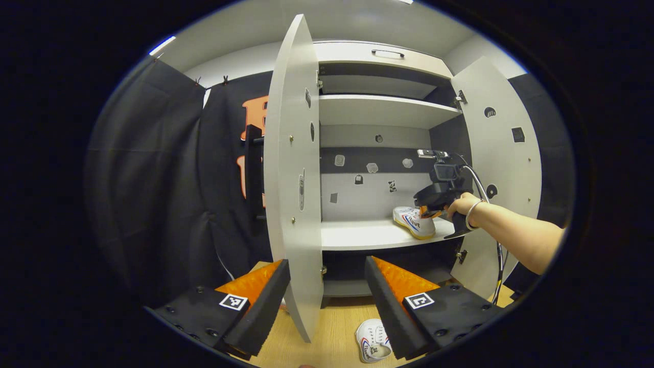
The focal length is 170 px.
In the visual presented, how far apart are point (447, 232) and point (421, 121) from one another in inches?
18.46

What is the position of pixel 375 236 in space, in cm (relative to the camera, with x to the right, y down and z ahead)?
(14.5, 16.7, 44.7)

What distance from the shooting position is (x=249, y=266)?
75.5 centimetres

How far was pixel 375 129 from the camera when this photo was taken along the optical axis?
0.604m

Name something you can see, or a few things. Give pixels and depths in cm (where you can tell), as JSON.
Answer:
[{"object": "wooden floor", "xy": [327, 326]}, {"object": "shoe cabinet", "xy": [383, 110], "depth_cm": 44.8}]

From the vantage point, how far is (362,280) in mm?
440

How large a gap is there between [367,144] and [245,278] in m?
0.622

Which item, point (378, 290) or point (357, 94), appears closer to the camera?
point (378, 290)

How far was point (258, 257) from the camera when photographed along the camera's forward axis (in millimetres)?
749

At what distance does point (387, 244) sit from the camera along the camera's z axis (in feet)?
1.268

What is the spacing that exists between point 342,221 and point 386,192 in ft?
0.721

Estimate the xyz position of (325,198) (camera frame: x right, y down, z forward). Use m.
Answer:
(-0.003, 0.051, 0.633)

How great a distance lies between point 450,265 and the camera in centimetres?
43.8

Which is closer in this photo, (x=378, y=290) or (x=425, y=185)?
(x=378, y=290)

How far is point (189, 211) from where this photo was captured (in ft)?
1.975

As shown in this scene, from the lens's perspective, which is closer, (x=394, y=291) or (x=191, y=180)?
(x=394, y=291)

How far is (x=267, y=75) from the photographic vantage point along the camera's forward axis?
70.7 centimetres

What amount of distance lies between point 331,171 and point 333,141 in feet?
0.439
